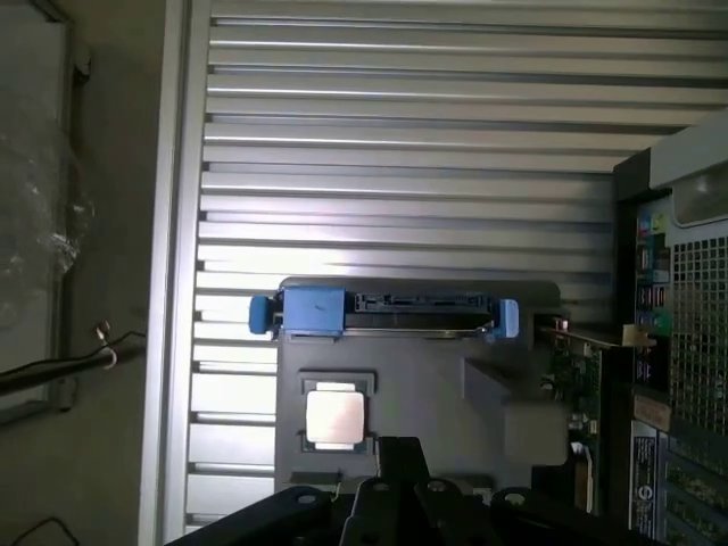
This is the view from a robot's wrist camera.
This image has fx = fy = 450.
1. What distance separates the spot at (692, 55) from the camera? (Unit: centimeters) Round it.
I'd estimate 35 cm.
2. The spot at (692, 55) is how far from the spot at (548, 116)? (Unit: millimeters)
Around 125 mm, point to point.
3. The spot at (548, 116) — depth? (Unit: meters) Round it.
I'd estimate 0.35 m.
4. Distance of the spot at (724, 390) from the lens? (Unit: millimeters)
I'd say 246 mm.
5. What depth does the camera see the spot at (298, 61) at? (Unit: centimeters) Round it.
36 cm.
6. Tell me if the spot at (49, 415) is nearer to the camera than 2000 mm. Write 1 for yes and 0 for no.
1
